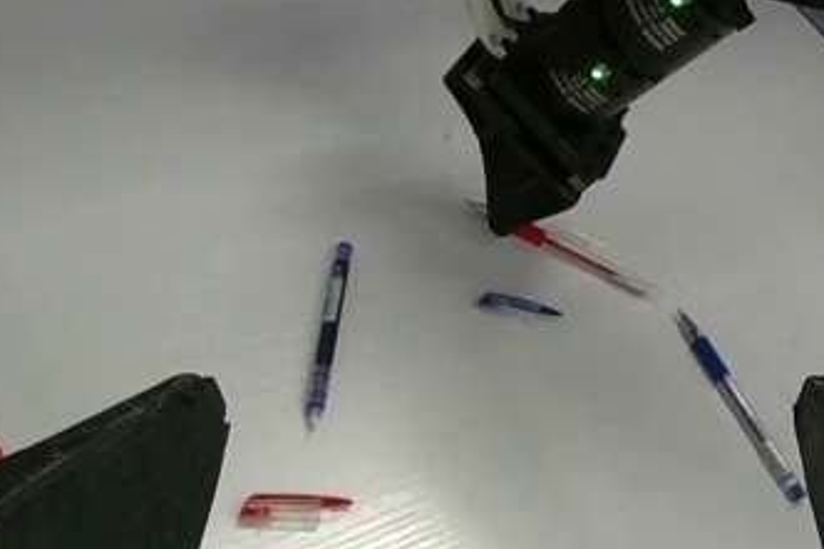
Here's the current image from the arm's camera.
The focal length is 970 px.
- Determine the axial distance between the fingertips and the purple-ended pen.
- 277 mm
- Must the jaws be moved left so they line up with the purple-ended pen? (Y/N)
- Y
